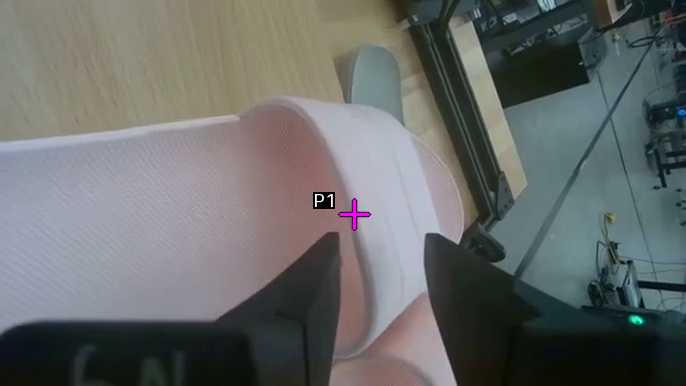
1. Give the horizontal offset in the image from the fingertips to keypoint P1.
0.7 cm left
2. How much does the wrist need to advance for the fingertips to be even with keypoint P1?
0.7 cm
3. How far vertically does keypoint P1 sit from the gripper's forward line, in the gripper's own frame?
0.9 cm up
